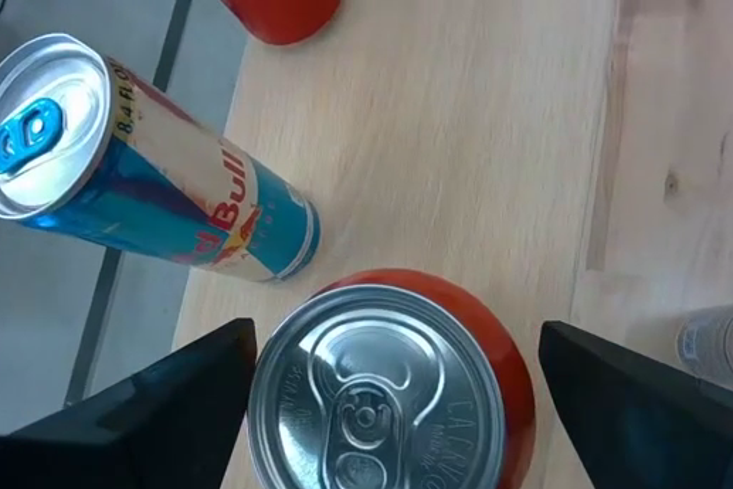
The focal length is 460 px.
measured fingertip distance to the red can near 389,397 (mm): 23
